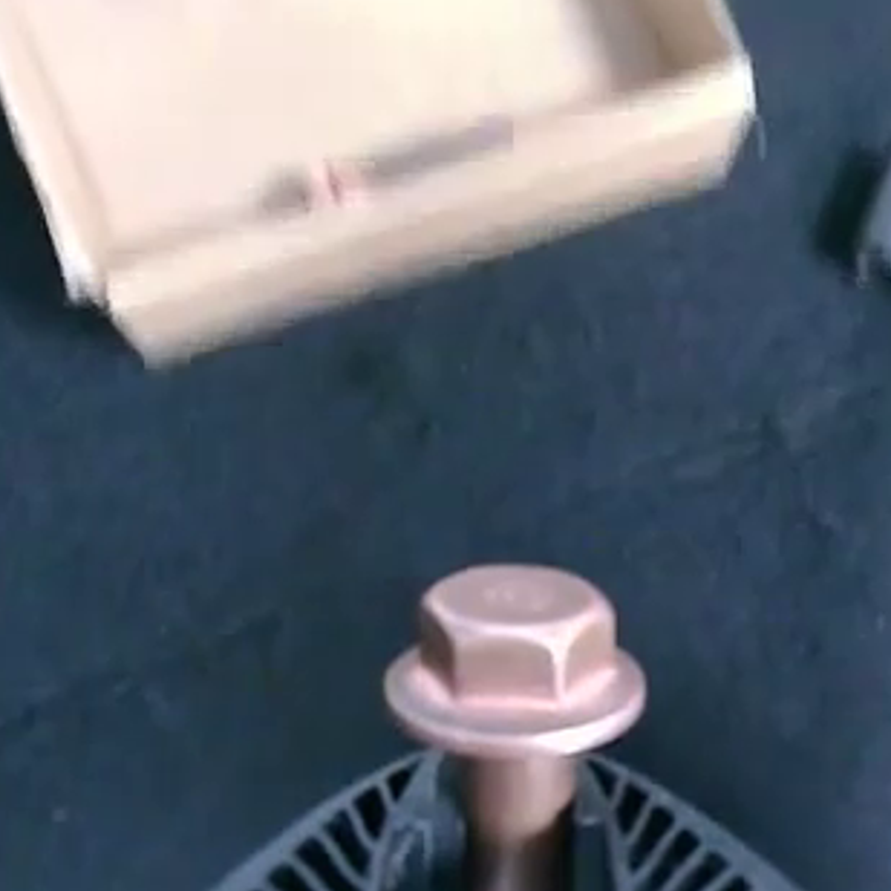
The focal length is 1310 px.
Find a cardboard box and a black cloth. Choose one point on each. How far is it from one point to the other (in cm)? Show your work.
Cardboard box: at (278, 125), depth ≈ 31.3 cm
Black cloth: at (70, 606), depth ≈ 29.8 cm
Offset across the image ≈ 12.3 cm
Depth offset = 31.3 − 29.8 = 1.5 cm
Straight-line distance = √(offset across the image² + depth offset²) = √(12.3² + 1.5²) = 12.4 cm
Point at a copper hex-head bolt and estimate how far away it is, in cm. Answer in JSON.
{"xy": [514, 681], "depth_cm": 11.1}
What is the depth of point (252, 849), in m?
0.294
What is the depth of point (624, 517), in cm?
31.7
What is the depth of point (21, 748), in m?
0.292
